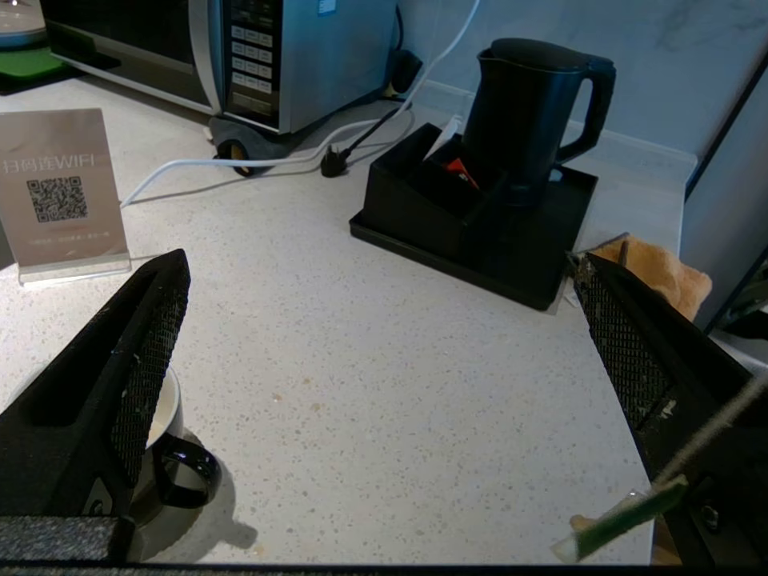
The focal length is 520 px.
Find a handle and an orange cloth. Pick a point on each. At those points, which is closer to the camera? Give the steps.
Handle: pixel (601, 73), depth ≈ 60.9 cm
Orange cloth: pixel (679, 282), depth ≈ 55.0 cm
Compare the depths: 55.0 < 60.9
Answer: orange cloth
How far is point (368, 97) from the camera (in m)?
0.880
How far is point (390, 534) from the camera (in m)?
0.341
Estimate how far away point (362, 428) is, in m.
0.401
